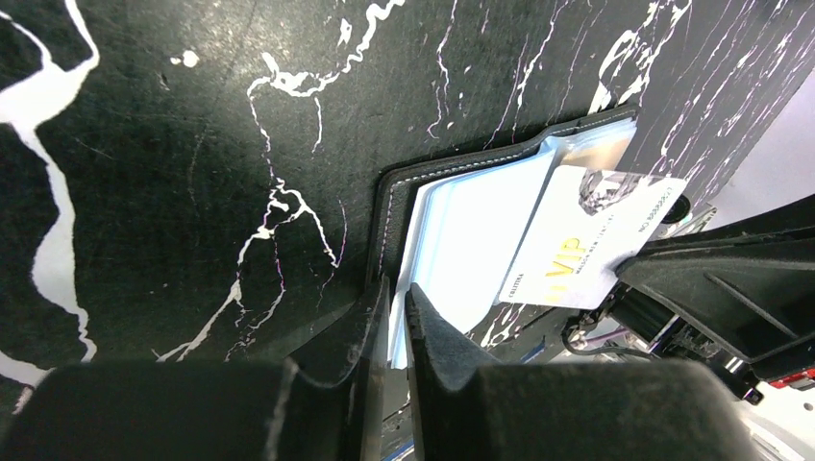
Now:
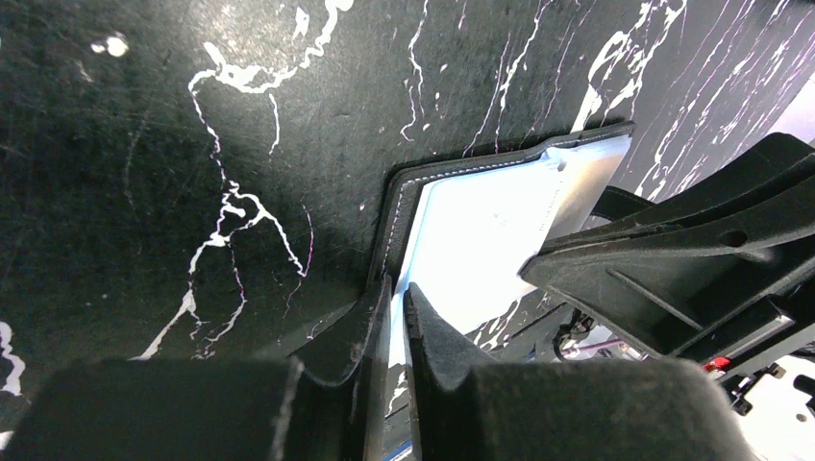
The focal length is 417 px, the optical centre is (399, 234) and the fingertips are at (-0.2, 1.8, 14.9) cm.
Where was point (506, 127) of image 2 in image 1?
[522, 123]
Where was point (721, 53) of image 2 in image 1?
[725, 47]
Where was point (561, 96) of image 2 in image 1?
[573, 93]
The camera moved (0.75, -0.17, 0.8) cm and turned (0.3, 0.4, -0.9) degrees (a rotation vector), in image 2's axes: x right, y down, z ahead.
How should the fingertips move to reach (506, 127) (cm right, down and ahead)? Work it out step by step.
Match in image 1: (522, 123)
Lens distortion: small
Corrected for the turn = (522, 123) rotated by (-0.3, -0.4, 0.9) degrees = (520, 127)
Parallax in x = 520 - 506 = 14 px
Pixels from centre = 520 - 399 = 121 px
Depth = (focal length * move right - pixels from centre * move ahead) / parallax = (417 * 0.75 - 121 * 0.8) / 14 = (312.75 - 96.8) / 14 = 215.95 / 14 = 15.4 cm
Right of the camera = (x - centre x) * depth / focal length = (506 - 399) * 15.4 / 417 = 4.0 cm
Down from the camera = (y - centre y) * depth / focal length = (127 - 234) * 15.4 / 417 = -4.0 cm
From the fingertips = (right, down, depth) - fingertips = (4.0, -4.0, 15.4) - (-0.2, 1.8, 14.9) = (4.2, -5.8, 0.5) cm
Is that point where the fingertips would close? no
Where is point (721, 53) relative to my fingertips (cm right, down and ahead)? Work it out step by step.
Match in image 1: (725, 47)
Lens distortion: small
Corrected for the turn = (725, 47) rotated by (-0.3, -0.4, 0.9) degrees = (722, 56)
Parallax in y = 56 - 53 = 3 px, too small to triangulate
Estimated depth ≈ 24.2 cm
Right of the camera ≈ 19.0 cm
Down from the camera ≈ -10.7 cm
From the fingertips = (right, down, depth) - fingertips = (19.0, -10.7, 24.2) - (-0.2, 1.8, 14.9) = (19.2, -12.5, 9.3) cm
Is that point where the fingertips would close? no
